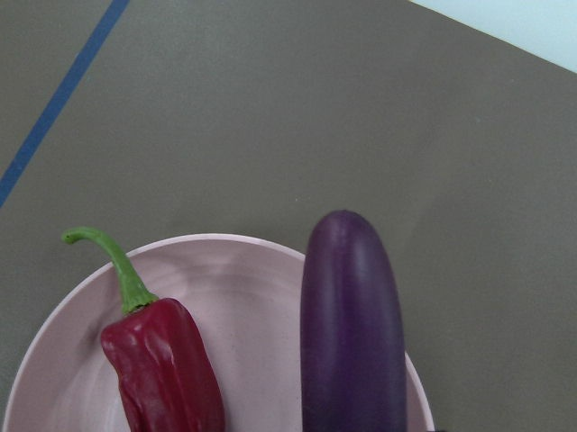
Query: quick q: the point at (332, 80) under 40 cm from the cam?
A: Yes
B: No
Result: A
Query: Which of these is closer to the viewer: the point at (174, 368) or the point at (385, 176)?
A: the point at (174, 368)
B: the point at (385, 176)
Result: A
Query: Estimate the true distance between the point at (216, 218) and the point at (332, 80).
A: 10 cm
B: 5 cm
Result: A
